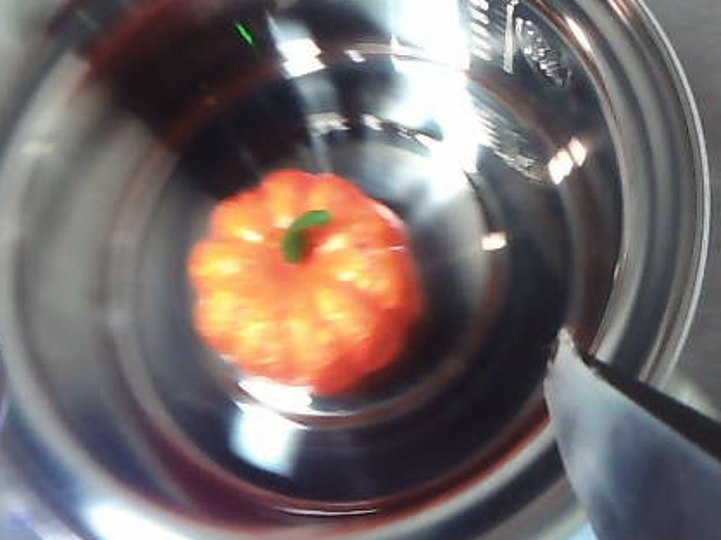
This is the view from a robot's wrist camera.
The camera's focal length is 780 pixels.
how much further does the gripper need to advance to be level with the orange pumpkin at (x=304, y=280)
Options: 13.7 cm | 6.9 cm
13.7 cm
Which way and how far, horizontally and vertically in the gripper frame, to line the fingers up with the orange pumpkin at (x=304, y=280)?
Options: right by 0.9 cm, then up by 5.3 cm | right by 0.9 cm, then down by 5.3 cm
right by 0.9 cm, then down by 5.3 cm
